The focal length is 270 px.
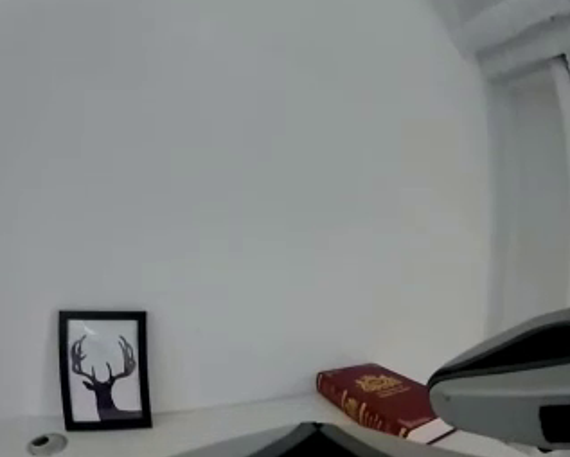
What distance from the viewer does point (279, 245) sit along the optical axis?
0.58 m

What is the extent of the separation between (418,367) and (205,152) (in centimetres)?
82.4

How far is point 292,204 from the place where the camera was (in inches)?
23.82

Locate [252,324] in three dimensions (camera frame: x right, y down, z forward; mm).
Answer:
(-70, 195, 536)

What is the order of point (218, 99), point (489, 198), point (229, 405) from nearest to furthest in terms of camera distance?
point (229, 405) < point (218, 99) < point (489, 198)

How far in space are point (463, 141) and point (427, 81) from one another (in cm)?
25.3

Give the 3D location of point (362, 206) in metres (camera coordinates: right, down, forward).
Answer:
(0.192, -0.060, 0.677)

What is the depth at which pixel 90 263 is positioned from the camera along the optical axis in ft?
1.46

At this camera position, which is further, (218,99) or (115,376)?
(218,99)

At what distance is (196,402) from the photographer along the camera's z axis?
0.47 meters

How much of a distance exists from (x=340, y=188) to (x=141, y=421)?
0.65 m

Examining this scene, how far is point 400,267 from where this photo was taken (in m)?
0.71

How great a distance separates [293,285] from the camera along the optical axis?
582 mm

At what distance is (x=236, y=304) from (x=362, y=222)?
367mm

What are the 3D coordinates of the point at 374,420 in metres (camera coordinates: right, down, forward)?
(0.157, 0.336, 0.386)

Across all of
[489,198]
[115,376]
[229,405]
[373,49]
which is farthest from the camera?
[489,198]

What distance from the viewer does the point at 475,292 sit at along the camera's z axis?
2.822 ft

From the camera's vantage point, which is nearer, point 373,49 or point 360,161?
point 360,161

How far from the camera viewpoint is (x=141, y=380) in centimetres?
41.2

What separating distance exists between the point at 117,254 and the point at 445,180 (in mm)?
927

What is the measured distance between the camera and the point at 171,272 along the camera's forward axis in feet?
1.62

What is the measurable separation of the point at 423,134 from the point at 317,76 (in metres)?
0.38

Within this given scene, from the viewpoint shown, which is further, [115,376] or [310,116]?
[310,116]
